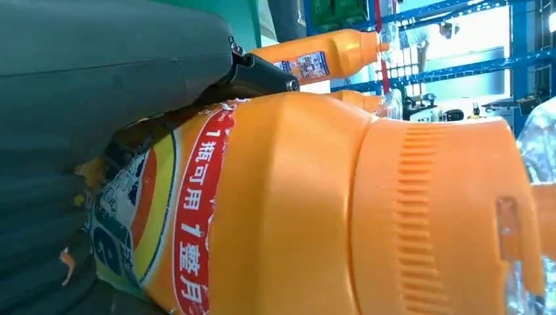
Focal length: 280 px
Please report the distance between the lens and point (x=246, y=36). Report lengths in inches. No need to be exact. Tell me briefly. Point (x=246, y=36) sits about 26 inches away.
